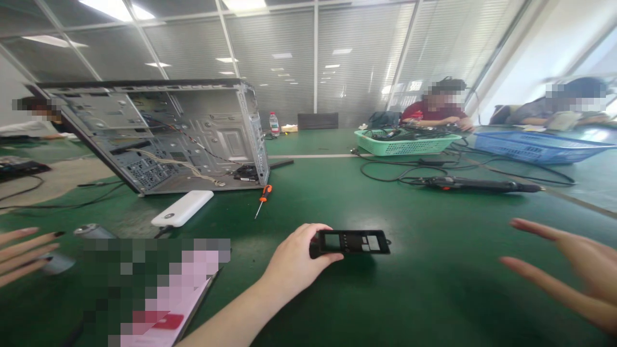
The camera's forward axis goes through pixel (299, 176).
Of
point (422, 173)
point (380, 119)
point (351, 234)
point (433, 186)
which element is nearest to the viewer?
point (351, 234)

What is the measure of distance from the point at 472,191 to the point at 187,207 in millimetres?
763

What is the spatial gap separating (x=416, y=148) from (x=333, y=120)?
1.279m

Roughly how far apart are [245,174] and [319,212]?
0.295 metres

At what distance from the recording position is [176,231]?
33.8 centimetres

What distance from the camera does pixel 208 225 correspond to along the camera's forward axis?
35.4cm

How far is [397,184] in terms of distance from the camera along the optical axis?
1.584 feet

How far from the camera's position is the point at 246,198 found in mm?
449

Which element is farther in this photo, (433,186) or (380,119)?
(380,119)

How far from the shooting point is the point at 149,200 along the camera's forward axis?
481mm

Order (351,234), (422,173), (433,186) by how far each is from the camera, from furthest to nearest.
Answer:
(422,173)
(433,186)
(351,234)

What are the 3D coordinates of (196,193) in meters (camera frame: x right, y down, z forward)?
(-0.305, 0.068, 0.455)

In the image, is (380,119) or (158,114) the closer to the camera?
(158,114)

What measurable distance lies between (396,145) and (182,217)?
821mm

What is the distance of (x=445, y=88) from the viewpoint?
133.6 centimetres

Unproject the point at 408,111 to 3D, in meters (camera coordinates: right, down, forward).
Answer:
(1.063, -0.822, 1.479)

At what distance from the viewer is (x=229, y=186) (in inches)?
20.09

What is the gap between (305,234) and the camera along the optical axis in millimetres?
238

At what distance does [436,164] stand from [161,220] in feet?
2.993

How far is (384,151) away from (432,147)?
22.6cm

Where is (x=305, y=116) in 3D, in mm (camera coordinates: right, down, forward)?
(75, -908, 1761)

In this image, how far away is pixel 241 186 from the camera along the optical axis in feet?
1.694
